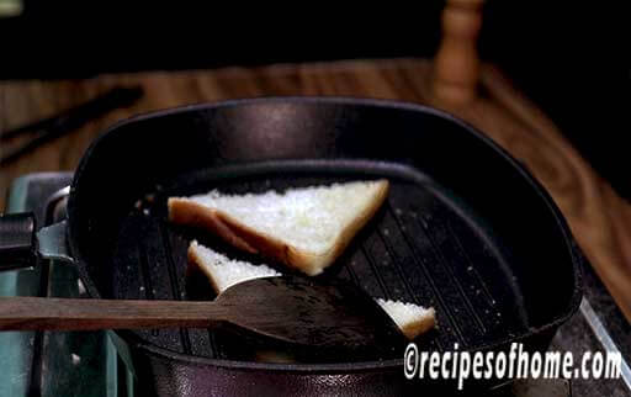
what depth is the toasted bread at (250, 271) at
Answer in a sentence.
From the lens, the toasted bread at (250, 271) is about 68.0 cm away.
